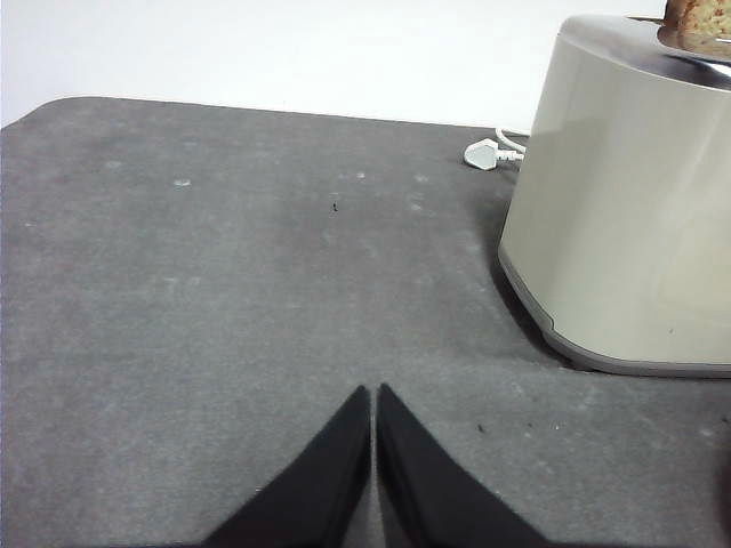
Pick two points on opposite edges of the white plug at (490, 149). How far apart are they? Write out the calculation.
True span ≈ 3.3 cm
Edges: (487, 138), (496, 165)
Apparent span = √((496 − 487)² + (165 − 138)²) = 28 px
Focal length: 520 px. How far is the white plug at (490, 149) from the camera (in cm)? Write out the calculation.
Distance from the camera = focal length × true span ÷ apparent span = 520 × 3.3 ÷ 28 = 61.3 cm
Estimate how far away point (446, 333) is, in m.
0.342
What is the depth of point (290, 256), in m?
0.403
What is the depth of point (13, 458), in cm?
23.5
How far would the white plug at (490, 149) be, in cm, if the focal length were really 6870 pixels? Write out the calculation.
Distance from the camera = focal length × true span ÷ apparent span = 6870 × 3.3 ÷ 28 = 809.7 cm
